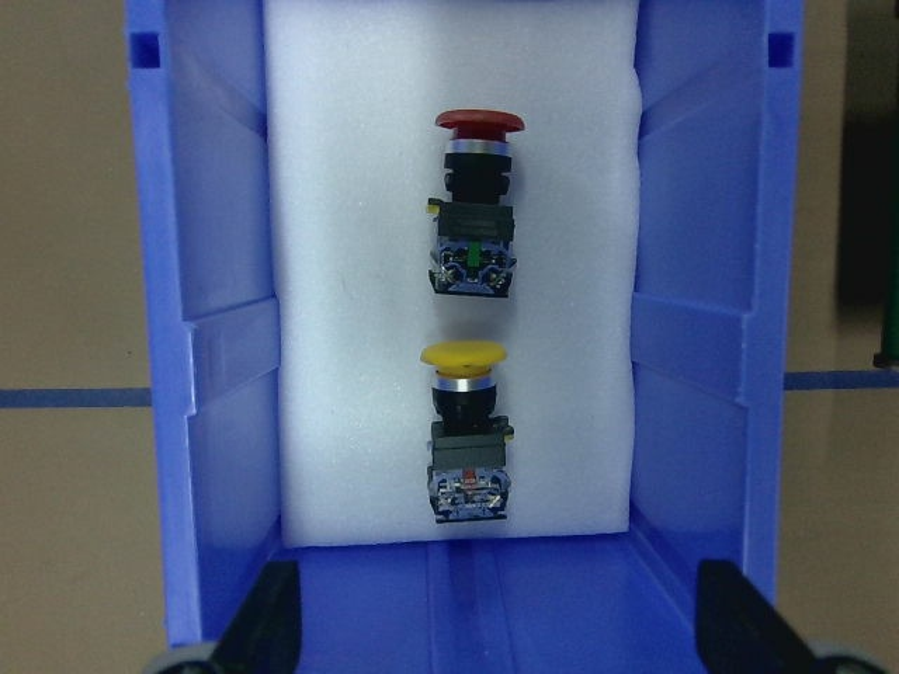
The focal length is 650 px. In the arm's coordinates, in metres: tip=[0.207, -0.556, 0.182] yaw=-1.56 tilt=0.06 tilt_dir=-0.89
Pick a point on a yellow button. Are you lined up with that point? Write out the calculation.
Yellow button: at (469, 358)
Spot straight below the gripper: (470, 449)
Error right in the image ≈ 0.000 m
Error up in the image ≈ 0.040 m
Image right, in the arm's axes = (cos(yaw), sin(yaw)) = (cos(-1.56), sin(-1.56)) = (0.011, -1.000)
Image up, in the arm's axes = (-sin(yaw), cos(yaw)) = (1.000, 0.011)
Move = error right × image right + error up × image up = 0.000 × (0.011, -1.000) + 0.040 × (1.000, 0.011) = (0.040, 0.000) m
Target = tip + move = (0.207, -0.556) + (0.040, 0.000) = (0.247, -0.556) m
Distance to move = √(0.040² + 0.000²) = 0.040 m
Lined up (within 0.02 m)? 0.040 ≥ 0.02, so no
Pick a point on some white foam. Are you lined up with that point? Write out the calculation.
White foam: at (363, 73)
Spot straight below the gripper: (470, 449)
Error right in the image ≈ -0.043 m
Error up in the image ≈ 0.168 m
Image right, in the arm's axes = (cos(yaw), sin(yaw)) = (cos(-1.56), sin(-1.56)) = (0.011, -1.000)
Image up, in the arm's axes = (-sin(yaw), cos(yaw)) = (1.000, 0.011)
Move = error right × image right + error up × image up = -0.043 × (0.011, -1.000) + 0.168 × (1.000, 0.011) = (0.168, 0.045) m
Target = tip + move = (0.207, -0.556) + (0.168, 0.045) = (0.375, -0.511) m
Distance to move = √(0.168² + 0.045²) = 0.174 m
Lined up (within 0.02 m)? 0.174 ≥ 0.02, so no
